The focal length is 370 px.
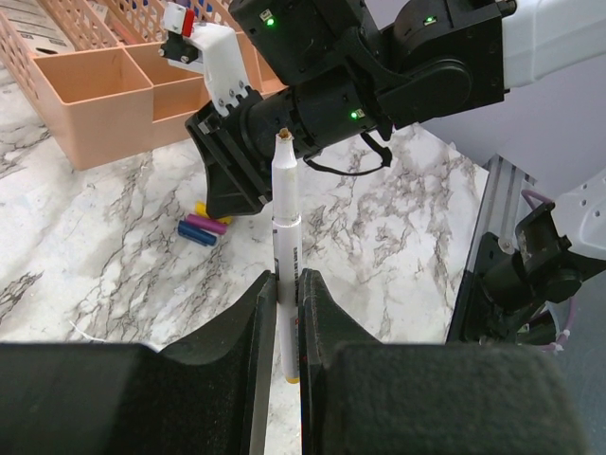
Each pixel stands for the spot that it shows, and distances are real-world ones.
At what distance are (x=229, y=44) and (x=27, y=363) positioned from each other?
311 millimetres

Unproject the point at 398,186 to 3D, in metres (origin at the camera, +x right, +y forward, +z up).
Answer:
(0.135, 0.549, 0.068)

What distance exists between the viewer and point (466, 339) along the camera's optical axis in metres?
0.436

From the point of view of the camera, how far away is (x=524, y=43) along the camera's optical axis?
0.214 m

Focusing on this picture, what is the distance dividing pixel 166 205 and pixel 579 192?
422mm

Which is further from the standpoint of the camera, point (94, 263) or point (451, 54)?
point (94, 263)

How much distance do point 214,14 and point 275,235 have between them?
50.0 cm

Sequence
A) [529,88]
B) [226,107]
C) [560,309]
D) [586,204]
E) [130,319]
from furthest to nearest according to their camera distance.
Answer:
[529,88] → [560,309] → [586,204] → [130,319] → [226,107]

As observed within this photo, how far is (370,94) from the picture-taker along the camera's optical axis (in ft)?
0.850

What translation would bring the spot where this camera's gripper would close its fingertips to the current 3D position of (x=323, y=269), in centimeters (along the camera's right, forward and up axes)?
(2.6, 27.6, -2.4)

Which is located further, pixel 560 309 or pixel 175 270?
pixel 560 309

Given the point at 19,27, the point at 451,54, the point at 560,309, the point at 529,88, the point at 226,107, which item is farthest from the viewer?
the point at 529,88

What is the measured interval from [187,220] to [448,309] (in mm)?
326

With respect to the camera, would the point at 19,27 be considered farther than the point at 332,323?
Yes

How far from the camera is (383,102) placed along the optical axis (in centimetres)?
23.9

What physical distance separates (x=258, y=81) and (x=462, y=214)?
1.171 feet

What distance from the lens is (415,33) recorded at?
0.228 metres

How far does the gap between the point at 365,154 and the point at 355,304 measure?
0.248 metres

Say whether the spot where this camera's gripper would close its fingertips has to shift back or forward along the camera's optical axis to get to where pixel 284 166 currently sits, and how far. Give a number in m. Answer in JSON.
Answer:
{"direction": "back", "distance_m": 0.035}

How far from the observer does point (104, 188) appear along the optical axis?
0.383 meters

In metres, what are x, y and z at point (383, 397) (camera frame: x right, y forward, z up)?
(0.006, 0.031, -0.014)

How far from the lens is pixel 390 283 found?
448mm

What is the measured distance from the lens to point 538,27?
208 millimetres

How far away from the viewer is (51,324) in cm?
30.1

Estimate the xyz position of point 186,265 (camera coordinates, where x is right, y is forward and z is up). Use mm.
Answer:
(-120, 369, -33)

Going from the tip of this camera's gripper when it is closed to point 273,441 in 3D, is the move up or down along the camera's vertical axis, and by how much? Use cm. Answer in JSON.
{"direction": "down", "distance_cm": 15.9}

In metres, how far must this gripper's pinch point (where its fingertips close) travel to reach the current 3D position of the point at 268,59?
0.163
